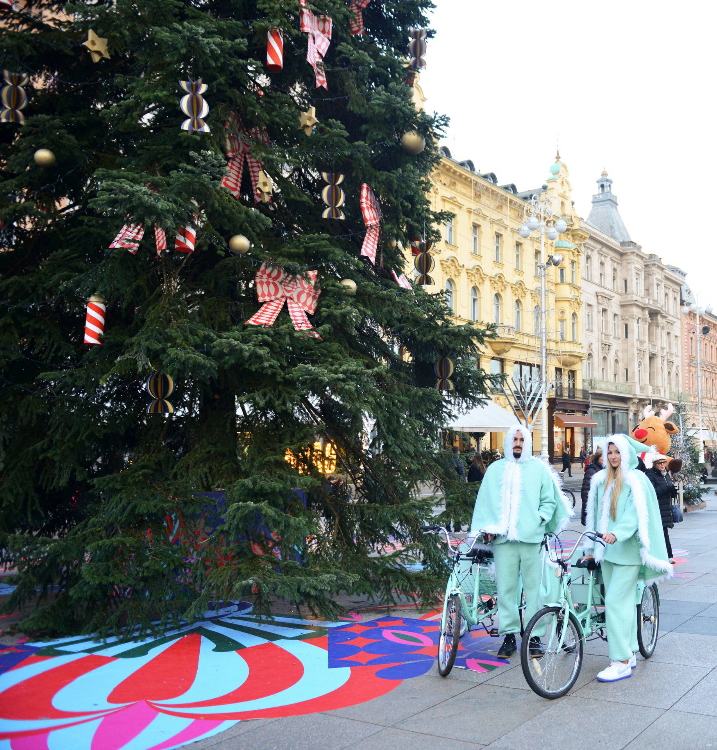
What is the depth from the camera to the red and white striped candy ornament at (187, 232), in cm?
762.1
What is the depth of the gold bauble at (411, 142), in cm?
909.4
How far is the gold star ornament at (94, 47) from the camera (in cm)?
812.5
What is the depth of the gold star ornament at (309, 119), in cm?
884.4
